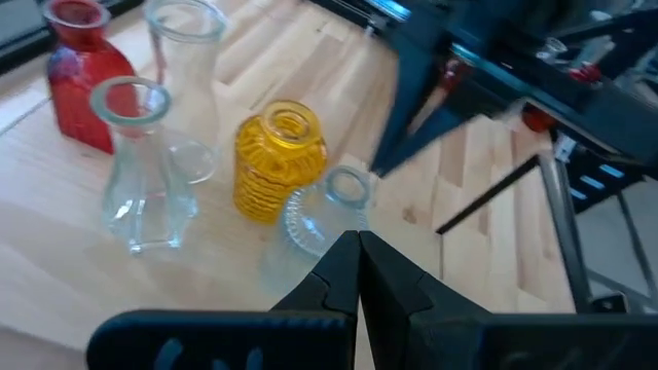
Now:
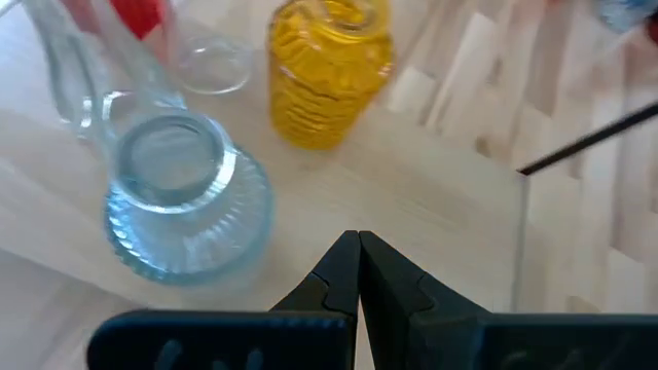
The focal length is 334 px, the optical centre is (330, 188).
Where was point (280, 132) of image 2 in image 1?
[242, 211]
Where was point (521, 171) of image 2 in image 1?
[437, 231]
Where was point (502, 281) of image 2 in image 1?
hidden
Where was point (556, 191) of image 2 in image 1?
[471, 246]
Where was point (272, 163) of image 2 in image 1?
[237, 236]
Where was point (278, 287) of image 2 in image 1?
hidden
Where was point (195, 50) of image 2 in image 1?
[170, 149]
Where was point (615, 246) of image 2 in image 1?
[521, 287]
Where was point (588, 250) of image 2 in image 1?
[501, 293]
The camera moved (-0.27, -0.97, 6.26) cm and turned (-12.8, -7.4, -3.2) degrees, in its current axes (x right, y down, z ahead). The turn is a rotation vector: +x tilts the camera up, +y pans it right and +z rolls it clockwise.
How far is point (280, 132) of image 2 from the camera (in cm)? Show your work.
Same point in image 1: (242, 211)
Lens distortion: small
Corrected for the turn = (242, 211) rotated by (12.8, 7.4, 3.2) degrees = (287, 133)
Disparity in x = 287 - 280 = 7 px, too small to triangulate
Depth by eye ≈ 23.7 cm
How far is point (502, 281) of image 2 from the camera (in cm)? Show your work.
Same point in image 1: hidden, so can't triangulate
Depth by eye ≈ 23.8 cm
